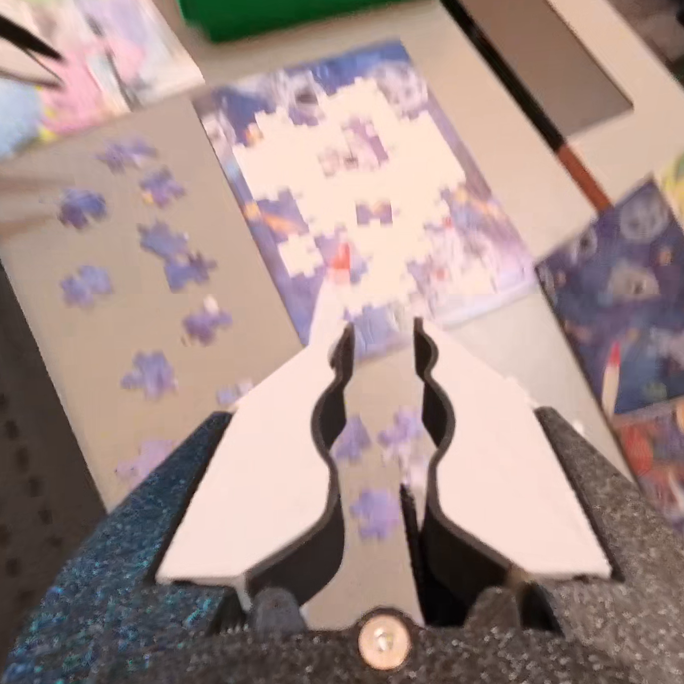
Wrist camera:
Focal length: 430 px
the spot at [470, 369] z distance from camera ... 10.4 centimetres.
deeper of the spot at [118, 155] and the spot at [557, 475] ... The spot at [118, 155].
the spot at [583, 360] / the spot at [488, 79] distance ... 30.4 centimetres.
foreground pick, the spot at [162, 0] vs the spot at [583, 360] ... The spot at [583, 360].
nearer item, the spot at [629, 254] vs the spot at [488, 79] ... The spot at [629, 254].
